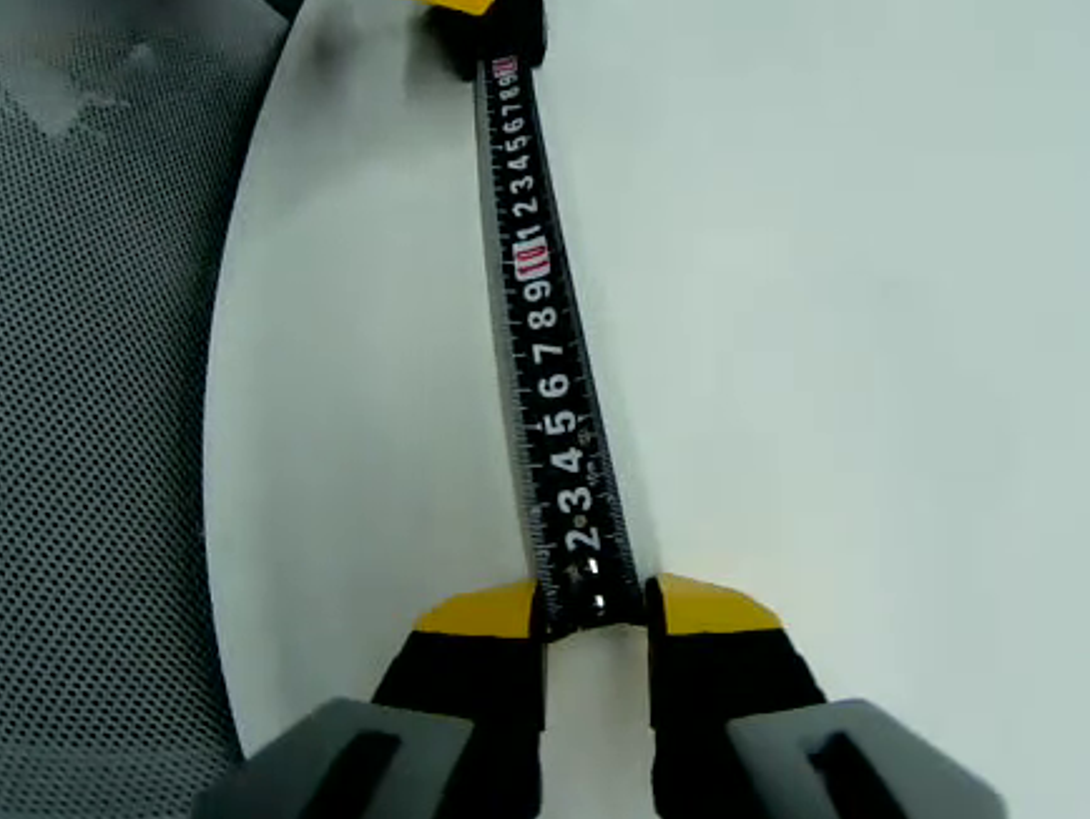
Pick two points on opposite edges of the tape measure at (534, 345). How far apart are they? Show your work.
Physical size ≈ 2.2 cm
Edges: (500, 353), (582, 336)
Apparent size = sqrt((582 - 500)^2 + (353 - 336)^2) = 84 px
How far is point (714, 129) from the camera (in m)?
0.188
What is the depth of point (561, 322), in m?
0.139
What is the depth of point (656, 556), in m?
0.130
